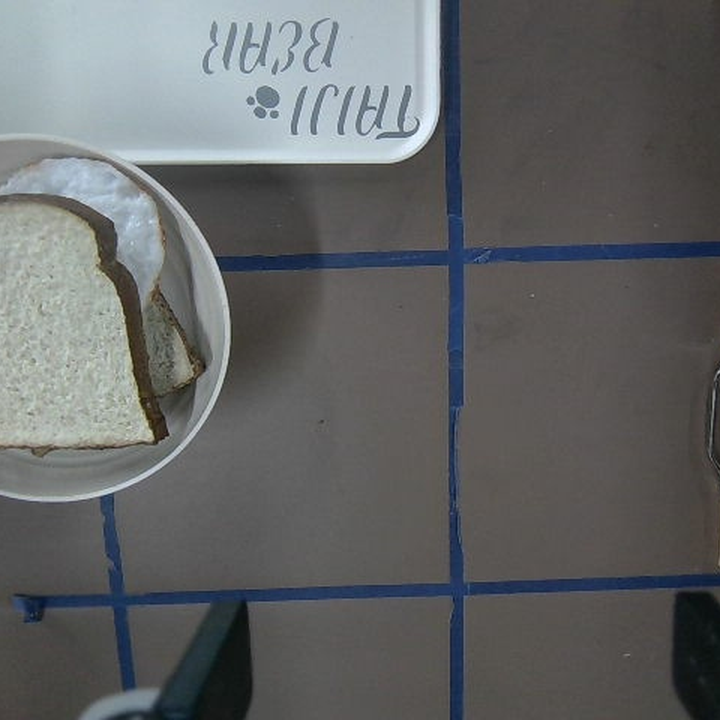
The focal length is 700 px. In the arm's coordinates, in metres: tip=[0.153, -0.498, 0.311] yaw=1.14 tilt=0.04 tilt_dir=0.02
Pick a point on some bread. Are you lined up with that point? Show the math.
Bread: at (39, 300)
Where the gripper would land: (416, 379)
Error right in the image ≈ -0.188 m
Error up in the image ≈ 0.063 m
Image right, in the arm's axes = (cos(yaw), sin(yaw)) = (cos(1.14), sin(1.14)) = (0.418, 0.909)
Image up, in the arm's axes = (-sin(yaw), cos(yaw)) = (-0.909, 0.418)
Move = error right * image right + error up * image up = -0.188 * (0.418, 0.909) + 0.063 * (-0.909, 0.418) = (-0.136, -0.145) m
New position = tip + move = (0.153, -0.498) + (-0.136, -0.145) = (0.017, -0.643) m
Length of the move = sqrt((-0.136)^2 + (-0.145)^2) = 0.199 m
Lined up (within 0.02 m)? 0.199 >= 0.02, so no
